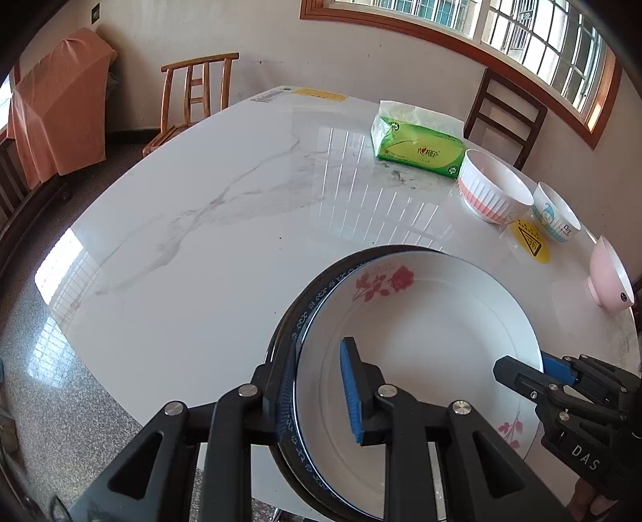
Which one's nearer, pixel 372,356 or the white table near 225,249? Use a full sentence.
Comparing how far pixel 372,356 and the white table near 225,249 are from the camera, the nearer is pixel 372,356.

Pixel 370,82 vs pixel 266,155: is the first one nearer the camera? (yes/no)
no

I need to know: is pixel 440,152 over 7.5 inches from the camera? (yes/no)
yes

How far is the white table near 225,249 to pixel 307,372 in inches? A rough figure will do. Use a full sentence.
Pixel 307,372 lies at a distance from the white table near 225,249 of about 5 inches.

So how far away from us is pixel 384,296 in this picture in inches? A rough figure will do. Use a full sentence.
Along the camera's viewing axis, pixel 384,296 is 6 inches out.

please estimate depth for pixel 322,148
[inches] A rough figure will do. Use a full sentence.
The distance between the lens and pixel 322,148 is 12 inches.

